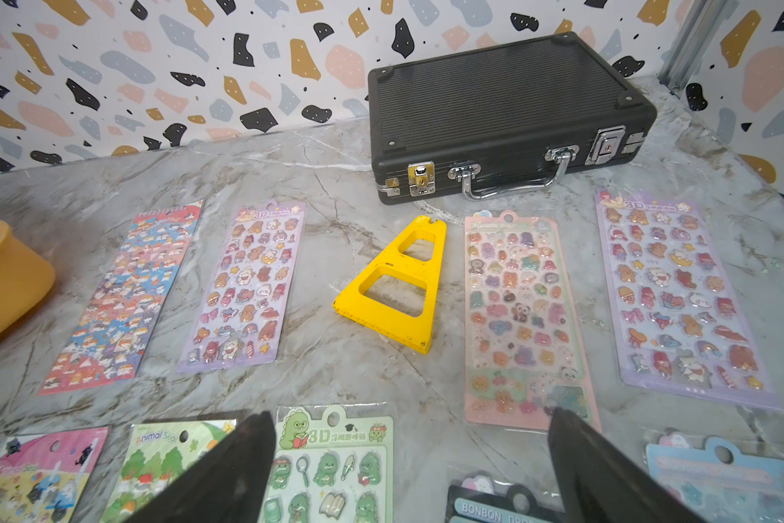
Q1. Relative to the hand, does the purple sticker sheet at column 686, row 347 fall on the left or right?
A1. Pretty sure it's right.

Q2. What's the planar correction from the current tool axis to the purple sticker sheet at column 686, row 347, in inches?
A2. It's 8.4 inches right and 2.8 inches down.

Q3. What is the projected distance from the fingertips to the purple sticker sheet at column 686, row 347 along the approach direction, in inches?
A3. 4.5 inches ahead.

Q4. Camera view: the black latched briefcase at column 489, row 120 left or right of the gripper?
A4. Right, that's it.

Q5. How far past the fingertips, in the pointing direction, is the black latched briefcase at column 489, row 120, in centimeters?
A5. About 28.4 centimeters.

